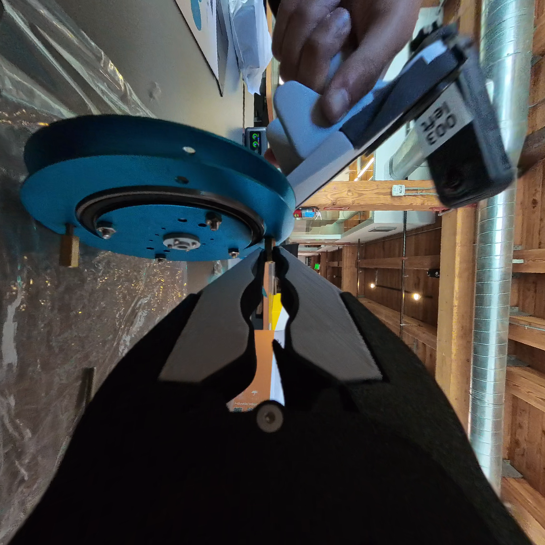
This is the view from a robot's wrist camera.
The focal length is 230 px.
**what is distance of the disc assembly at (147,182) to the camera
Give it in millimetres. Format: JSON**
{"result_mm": 80}

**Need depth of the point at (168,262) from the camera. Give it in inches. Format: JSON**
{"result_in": 8.9}

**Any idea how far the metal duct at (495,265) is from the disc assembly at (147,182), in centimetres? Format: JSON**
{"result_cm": 299.6}

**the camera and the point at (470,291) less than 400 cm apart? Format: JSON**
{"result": true}

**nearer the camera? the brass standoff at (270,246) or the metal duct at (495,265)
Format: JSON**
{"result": "brass standoff"}

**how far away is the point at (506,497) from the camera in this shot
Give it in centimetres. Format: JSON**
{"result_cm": 237.6}

